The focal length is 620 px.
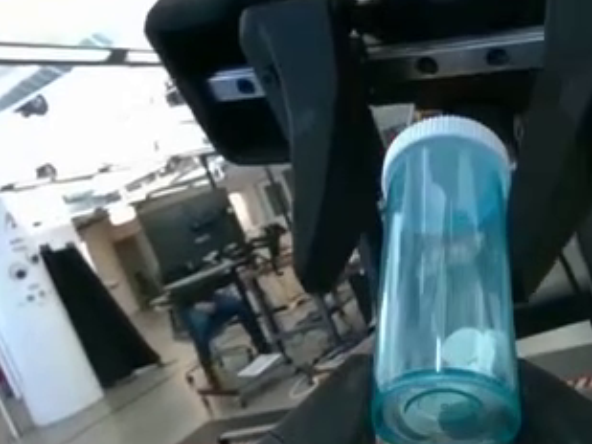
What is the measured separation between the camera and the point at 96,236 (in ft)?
17.895

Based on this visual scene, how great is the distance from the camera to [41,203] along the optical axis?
17.768 ft

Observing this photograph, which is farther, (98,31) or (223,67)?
(98,31)

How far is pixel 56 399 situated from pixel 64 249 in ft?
4.072

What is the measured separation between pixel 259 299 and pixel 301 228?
13.673 feet

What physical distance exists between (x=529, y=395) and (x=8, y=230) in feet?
19.069

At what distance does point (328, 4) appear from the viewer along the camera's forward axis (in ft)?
0.537

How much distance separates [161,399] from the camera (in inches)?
195.53

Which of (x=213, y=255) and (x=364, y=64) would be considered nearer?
(x=364, y=64)

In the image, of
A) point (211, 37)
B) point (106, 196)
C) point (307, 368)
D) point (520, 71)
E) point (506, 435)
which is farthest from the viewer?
point (106, 196)

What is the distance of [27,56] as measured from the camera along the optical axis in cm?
373.2

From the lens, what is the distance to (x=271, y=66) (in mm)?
173

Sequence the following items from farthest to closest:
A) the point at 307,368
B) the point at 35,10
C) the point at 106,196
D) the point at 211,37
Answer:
the point at 106,196 > the point at 307,368 > the point at 35,10 > the point at 211,37

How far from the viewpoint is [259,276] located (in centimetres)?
425.0

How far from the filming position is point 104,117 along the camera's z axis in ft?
17.601

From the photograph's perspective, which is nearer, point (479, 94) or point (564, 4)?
point (564, 4)

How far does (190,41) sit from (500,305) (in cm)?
13.8

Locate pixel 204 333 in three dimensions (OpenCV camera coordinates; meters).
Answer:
(-0.609, 0.763, 4.263)

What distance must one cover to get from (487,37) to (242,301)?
413.8 cm

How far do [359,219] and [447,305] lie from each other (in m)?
0.070

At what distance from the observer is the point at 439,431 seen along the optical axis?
0.089 m

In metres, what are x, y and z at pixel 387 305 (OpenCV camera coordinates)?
(0.015, 0.014, 0.100)

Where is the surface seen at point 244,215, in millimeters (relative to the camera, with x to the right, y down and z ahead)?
(-340, -38, 4371)
